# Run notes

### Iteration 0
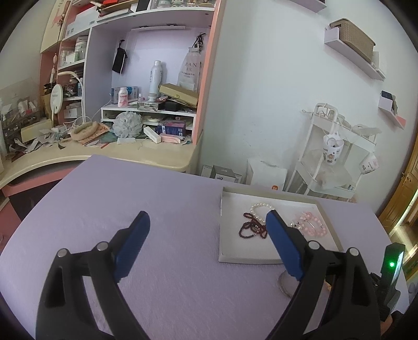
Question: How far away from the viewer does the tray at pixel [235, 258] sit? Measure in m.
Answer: It's roughly 0.231m from the lens.

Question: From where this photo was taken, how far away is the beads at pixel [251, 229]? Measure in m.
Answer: Its depth is about 0.313m.


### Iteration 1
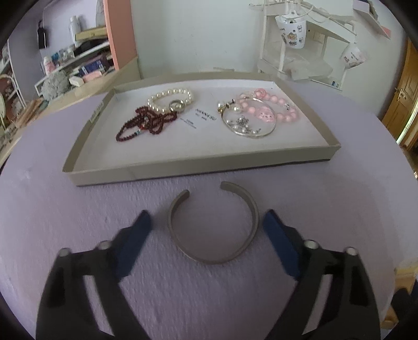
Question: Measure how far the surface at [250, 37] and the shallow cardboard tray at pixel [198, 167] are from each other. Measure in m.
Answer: The distance is about 0.790m.

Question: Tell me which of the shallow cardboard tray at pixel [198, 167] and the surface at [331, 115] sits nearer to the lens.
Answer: the shallow cardboard tray at pixel [198, 167]

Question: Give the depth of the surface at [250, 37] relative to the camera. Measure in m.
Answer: Roughly 0.551m.

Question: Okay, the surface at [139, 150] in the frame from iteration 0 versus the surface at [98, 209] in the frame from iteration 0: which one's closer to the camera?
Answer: It looks like the surface at [98, 209] in the frame from iteration 0 is nearer.

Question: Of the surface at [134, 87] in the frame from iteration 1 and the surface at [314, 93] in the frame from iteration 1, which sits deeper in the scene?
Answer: The surface at [314, 93] in the frame from iteration 1 is deeper.


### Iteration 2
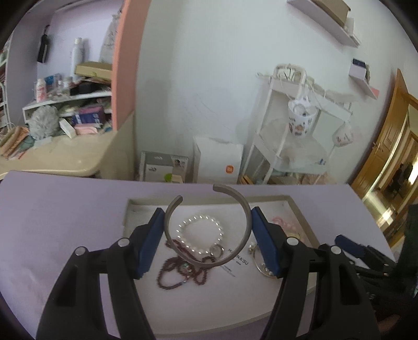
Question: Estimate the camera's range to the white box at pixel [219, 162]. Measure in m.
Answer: About 0.782m from the camera.

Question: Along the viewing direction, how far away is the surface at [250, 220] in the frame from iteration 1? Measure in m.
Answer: Looks like 0.119m.

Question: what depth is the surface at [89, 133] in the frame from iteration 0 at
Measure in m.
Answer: Roughly 0.554m from the viewpoint.


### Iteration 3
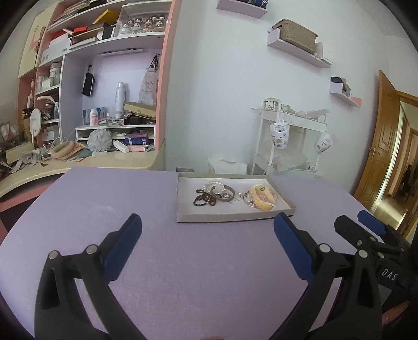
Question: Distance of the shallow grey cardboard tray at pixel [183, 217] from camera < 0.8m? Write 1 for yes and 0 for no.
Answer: 1


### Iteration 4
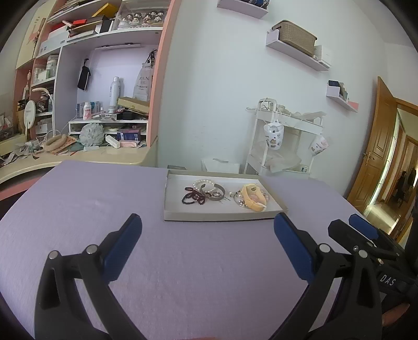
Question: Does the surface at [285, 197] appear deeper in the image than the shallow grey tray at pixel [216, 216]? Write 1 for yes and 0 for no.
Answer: 1

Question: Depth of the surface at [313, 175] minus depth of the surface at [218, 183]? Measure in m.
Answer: Looks like 0.814m.

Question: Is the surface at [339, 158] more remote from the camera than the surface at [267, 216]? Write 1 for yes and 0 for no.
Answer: 1

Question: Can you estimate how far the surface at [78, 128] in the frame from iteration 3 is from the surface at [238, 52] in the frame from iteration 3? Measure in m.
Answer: That's roughly 1.046m.

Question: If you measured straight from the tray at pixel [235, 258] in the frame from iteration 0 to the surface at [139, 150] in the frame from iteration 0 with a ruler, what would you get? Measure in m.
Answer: Somewhere around 0.485m.

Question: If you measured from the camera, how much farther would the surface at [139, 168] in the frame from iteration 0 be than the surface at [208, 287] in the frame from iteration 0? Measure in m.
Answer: Something like 0.239m.

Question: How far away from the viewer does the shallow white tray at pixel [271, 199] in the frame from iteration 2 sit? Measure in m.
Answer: 0.293m, roughly.

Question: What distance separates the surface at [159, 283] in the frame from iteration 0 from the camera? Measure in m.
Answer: Close to 0.192m.

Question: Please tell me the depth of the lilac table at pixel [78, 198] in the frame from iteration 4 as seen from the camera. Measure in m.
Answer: It's roughly 0.293m from the lens.

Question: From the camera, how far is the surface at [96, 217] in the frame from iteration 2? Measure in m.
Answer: About 0.200m from the camera.

